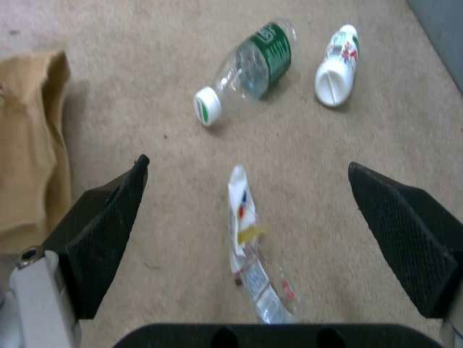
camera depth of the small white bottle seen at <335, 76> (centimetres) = 29.2
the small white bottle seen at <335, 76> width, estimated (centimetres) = 4.3
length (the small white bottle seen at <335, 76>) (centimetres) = 11.1
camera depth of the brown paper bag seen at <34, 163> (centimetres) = 20.4
